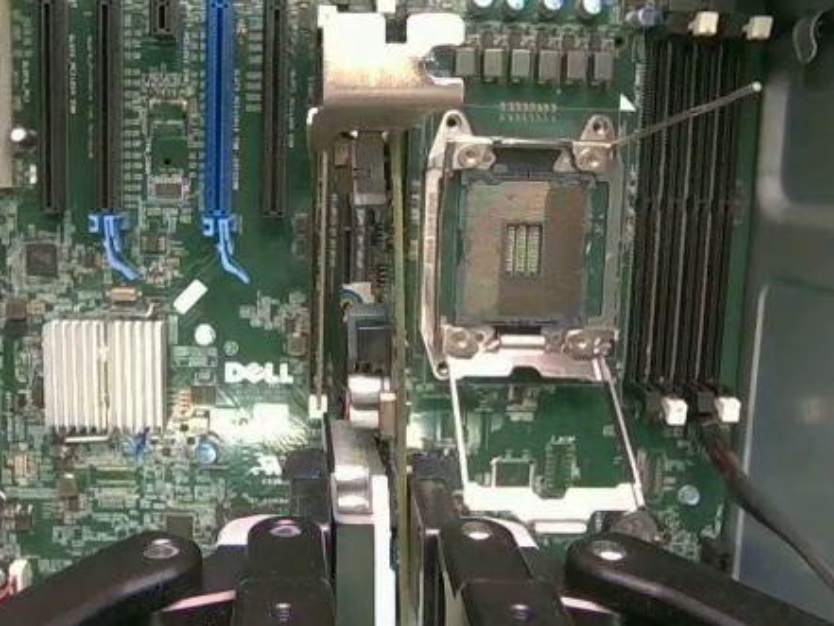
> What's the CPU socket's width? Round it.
3 inches.
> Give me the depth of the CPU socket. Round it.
11 inches.
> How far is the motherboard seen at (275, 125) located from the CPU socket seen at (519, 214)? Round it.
4 inches.
